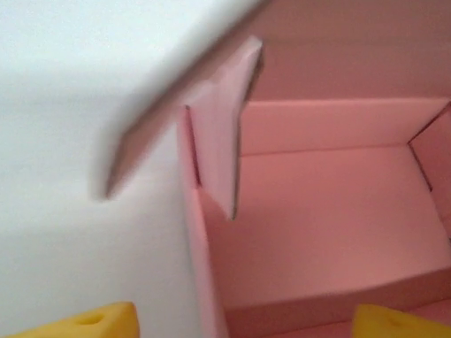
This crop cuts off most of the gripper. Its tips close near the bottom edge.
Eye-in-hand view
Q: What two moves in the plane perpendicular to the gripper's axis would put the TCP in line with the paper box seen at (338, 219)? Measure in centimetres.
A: Right: 4.8cm, down: 2.7cm.
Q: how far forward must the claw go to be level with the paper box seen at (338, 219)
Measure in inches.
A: 3.9in.
